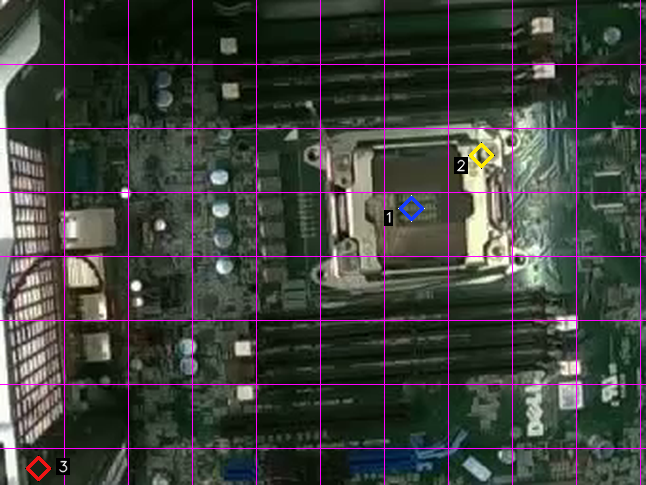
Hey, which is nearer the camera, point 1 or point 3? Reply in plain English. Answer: Checking point 1 against point 3, the one with less depth is point 3.
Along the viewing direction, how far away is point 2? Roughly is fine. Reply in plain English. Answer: The distance between the lens and point 2 is 14 in.
